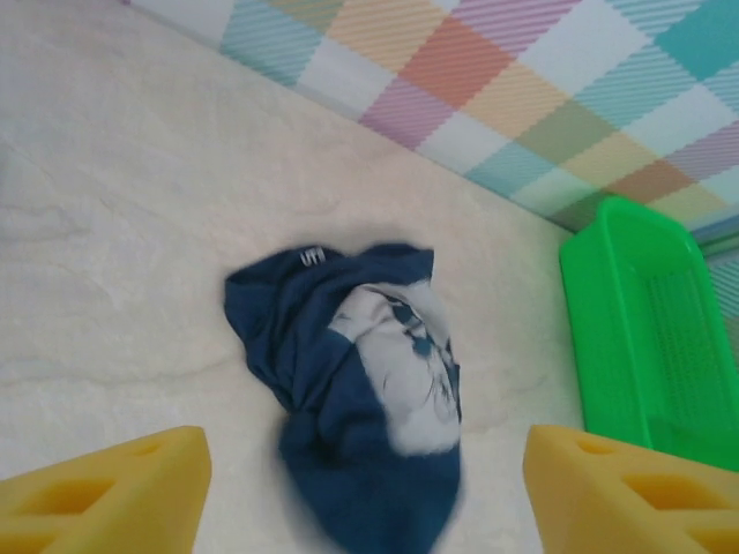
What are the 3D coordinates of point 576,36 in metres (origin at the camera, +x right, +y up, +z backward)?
(0.206, 0.233, -0.432)

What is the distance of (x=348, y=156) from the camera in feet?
1.721

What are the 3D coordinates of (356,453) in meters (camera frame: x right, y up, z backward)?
(-0.005, -0.144, -0.372)

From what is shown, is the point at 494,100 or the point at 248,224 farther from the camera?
the point at 494,100

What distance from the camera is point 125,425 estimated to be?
0.333 meters

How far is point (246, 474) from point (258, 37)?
0.418m

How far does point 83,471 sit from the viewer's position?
71 mm

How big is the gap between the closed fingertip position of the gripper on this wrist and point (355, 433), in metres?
0.294

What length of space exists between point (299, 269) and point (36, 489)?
35.8 cm

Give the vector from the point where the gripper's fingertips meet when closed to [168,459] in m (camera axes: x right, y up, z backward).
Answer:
(-0.034, 0.004, 0.017)

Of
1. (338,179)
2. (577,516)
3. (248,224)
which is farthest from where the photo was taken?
(338,179)

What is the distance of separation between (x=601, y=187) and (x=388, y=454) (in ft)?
1.620

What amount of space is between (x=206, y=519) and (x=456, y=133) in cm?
48.8

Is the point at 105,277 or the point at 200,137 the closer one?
the point at 105,277

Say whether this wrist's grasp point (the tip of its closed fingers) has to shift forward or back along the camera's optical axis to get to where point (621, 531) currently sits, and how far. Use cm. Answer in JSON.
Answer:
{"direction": "back", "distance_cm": 3.2}

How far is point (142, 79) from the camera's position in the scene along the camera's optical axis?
1.383 feet

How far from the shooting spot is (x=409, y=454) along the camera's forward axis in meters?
0.389

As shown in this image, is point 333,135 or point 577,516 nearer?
point 577,516

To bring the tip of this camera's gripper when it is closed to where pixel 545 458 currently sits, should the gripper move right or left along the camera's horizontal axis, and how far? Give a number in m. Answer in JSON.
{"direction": "right", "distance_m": 0.033}

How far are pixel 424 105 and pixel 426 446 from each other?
37.3 cm

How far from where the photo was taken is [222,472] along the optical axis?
35.6 centimetres

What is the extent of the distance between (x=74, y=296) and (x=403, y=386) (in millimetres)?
268

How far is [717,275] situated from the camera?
0.727m

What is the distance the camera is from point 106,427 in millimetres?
326

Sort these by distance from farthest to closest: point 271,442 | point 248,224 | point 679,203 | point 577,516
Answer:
1. point 679,203
2. point 248,224
3. point 271,442
4. point 577,516

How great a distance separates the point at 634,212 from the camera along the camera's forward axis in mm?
641

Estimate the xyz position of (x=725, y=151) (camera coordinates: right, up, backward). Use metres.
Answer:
(0.450, 0.157, -0.556)
